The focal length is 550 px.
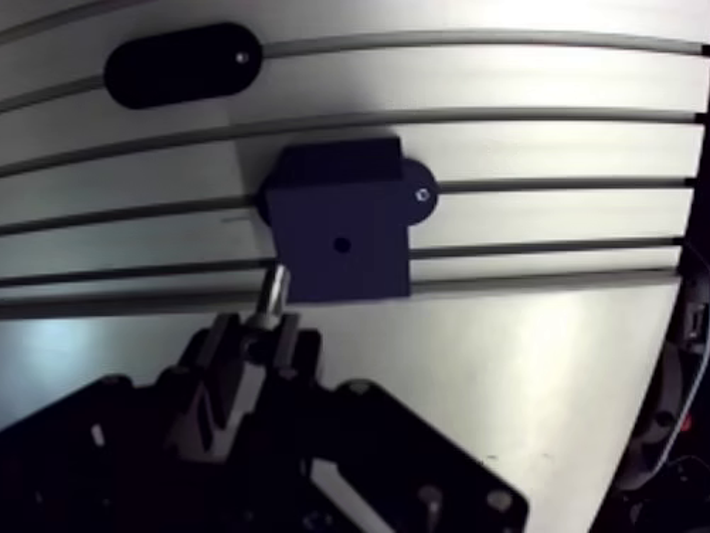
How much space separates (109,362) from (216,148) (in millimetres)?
221

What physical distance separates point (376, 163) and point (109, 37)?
0.193m

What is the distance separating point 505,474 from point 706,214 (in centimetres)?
123.7

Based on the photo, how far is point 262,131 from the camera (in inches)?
13.54

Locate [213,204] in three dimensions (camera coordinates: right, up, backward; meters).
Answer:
(-0.099, 0.043, -0.372)

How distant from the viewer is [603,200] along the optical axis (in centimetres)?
35.6

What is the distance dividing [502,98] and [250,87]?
6.20 inches

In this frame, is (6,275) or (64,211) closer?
(64,211)

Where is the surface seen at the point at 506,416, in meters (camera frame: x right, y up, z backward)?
(0.134, -0.132, -0.455)

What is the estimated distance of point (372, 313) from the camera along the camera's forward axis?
403 mm

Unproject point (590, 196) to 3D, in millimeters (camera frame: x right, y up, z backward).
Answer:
(165, 50, -354)

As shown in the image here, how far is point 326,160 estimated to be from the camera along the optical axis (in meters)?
0.311

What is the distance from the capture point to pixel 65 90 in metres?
0.326

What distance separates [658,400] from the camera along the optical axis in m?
0.434

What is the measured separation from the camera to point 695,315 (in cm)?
38.5

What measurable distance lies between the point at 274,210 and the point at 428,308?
0.518 ft

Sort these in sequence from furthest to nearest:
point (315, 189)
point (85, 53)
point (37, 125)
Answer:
point (37, 125)
point (85, 53)
point (315, 189)

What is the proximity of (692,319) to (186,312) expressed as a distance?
0.408m

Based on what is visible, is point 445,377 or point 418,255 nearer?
point 418,255

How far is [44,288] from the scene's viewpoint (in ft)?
1.343

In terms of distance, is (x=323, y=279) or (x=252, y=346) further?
(x=323, y=279)

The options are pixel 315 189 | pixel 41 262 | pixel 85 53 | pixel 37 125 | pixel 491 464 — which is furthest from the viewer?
pixel 491 464

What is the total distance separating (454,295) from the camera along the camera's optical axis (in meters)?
0.393
